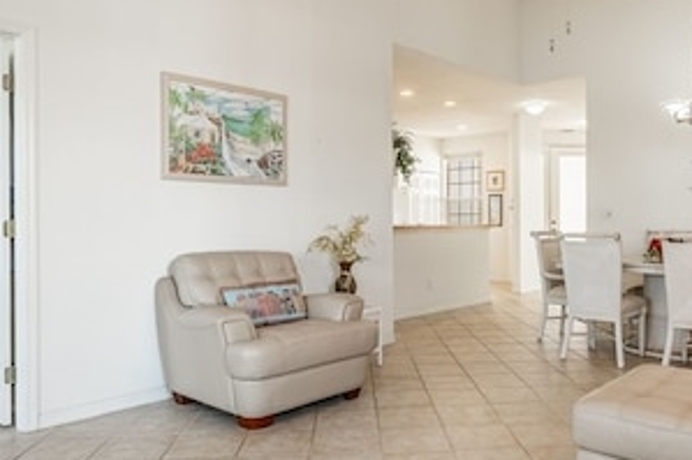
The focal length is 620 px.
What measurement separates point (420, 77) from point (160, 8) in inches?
126

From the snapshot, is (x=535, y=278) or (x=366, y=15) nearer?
(x=366, y=15)

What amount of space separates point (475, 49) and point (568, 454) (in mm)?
4177

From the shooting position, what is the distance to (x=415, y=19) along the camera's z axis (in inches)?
204

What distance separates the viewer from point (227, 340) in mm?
3113

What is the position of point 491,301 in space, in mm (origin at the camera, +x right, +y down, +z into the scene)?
(1853, 893, 7549)

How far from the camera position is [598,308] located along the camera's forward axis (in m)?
4.24

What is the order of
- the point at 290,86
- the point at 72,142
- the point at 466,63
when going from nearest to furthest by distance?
the point at 72,142
the point at 290,86
the point at 466,63

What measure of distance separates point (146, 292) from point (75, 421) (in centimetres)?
75

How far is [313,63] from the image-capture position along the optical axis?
4.46 metres

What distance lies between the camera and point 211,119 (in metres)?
3.87

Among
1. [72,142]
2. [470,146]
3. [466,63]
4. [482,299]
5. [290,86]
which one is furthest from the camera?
[470,146]

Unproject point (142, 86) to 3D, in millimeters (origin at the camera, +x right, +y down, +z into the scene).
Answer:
(-1119, -806, 3564)

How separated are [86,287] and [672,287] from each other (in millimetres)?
3511

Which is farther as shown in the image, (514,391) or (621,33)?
(621,33)

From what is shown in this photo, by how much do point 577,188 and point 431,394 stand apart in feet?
22.7

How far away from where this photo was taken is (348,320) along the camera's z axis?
3.70 metres

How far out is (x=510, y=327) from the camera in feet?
19.1

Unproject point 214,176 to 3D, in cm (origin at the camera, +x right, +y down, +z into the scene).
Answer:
(-79, -33, 389)

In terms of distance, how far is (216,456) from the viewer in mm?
2815

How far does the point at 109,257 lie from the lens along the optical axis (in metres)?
3.47

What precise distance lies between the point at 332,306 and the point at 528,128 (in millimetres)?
5713

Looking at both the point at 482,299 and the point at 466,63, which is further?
the point at 482,299
